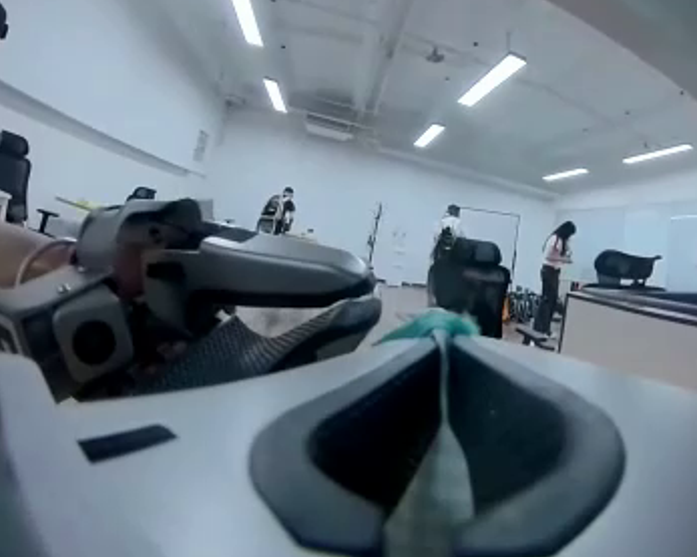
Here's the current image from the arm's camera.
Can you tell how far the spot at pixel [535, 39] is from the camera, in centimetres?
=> 212.5 centimetres
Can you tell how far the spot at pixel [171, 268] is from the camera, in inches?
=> 5.4 inches
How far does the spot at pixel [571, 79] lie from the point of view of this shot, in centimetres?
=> 250.9 centimetres
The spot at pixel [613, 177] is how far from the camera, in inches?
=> 155.0 inches
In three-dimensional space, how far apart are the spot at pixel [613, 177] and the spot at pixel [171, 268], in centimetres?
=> 641.4 centimetres
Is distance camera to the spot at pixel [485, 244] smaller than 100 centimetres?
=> No
